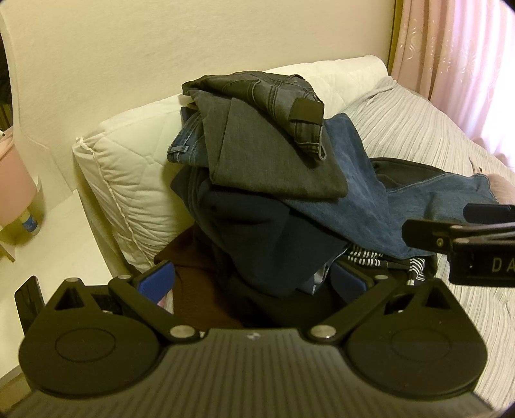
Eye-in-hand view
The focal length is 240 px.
Prompt: In normalised coordinates running from -1 at the right edge to +1 at the left edge, is the white quilted pillow located at x=124, y=164's horizontal coordinate positive or negative?
Response: positive

Prompt: Does the part of the white quilted pillow located at x=124, y=164 lie within pixel columns 0 to width / 2?
Response: yes

